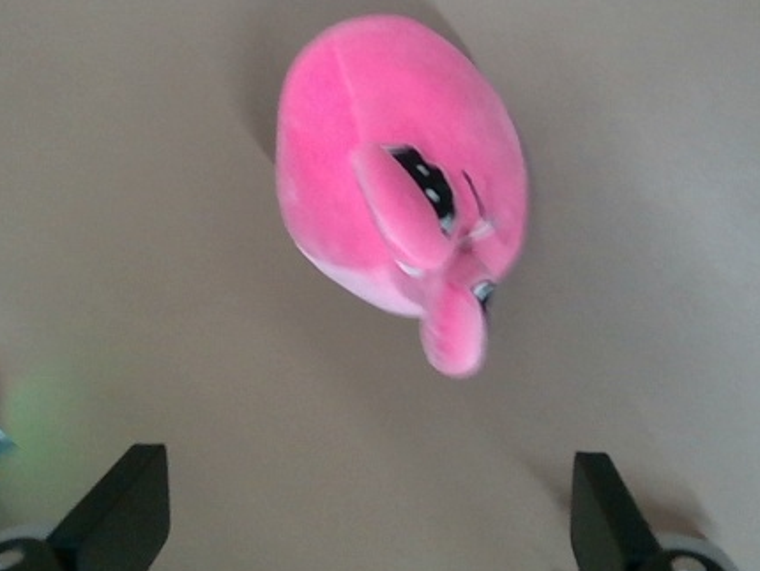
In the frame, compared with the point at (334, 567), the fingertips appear higher.
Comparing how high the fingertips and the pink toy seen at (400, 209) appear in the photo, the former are lower.
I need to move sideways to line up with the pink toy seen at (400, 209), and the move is 0.4 cm right.
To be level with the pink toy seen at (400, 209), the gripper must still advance 14.5 cm.
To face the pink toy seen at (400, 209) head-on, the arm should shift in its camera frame up.
